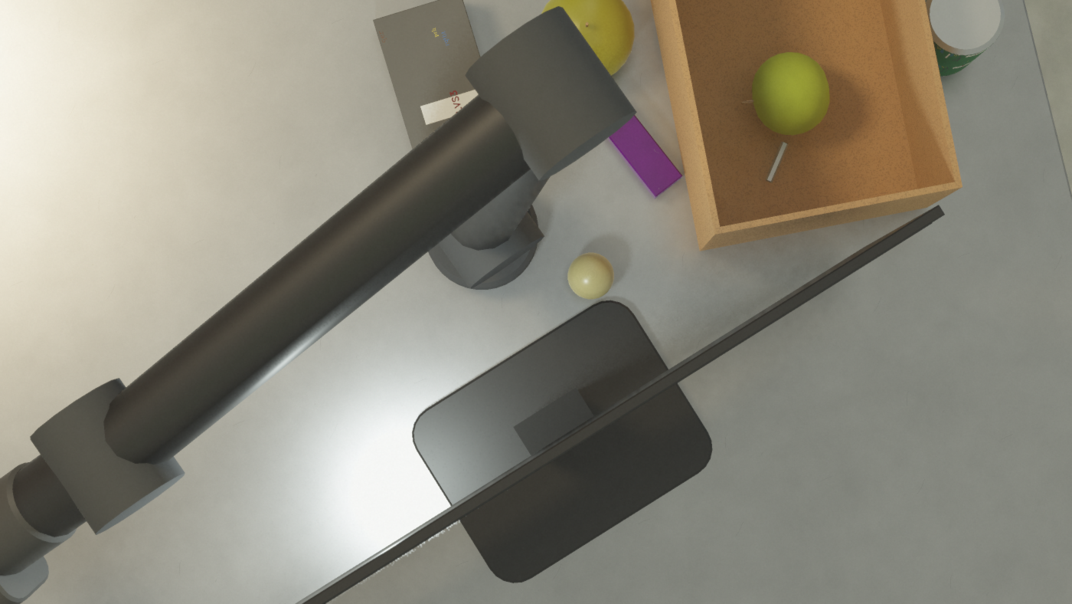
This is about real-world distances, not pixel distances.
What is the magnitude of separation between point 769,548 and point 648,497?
11.4 centimetres

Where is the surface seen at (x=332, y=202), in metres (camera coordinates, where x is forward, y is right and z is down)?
(2.040, -0.176, -0.086)

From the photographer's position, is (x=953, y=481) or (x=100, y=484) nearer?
(x=100, y=484)

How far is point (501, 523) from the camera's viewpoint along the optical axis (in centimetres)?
201.5

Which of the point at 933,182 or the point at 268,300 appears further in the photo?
the point at 933,182

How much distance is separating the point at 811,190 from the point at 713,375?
181mm

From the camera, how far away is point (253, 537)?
2024mm

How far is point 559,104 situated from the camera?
1434 millimetres

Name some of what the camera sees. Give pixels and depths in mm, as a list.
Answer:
- box (429, 63): 2003 mm
- monitor (593, 471): 2017 mm

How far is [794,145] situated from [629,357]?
0.233 m

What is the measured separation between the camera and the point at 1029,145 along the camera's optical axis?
204.3cm

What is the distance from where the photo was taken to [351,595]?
202.1 centimetres

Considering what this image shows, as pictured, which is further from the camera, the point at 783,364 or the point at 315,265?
the point at 783,364

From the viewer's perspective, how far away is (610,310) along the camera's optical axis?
202.5cm

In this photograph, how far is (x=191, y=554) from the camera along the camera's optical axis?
2023mm

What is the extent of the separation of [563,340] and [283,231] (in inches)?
10.19

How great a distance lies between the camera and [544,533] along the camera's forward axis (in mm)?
2014

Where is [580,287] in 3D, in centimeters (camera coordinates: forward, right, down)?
(200.2, 3.8, -1.2)
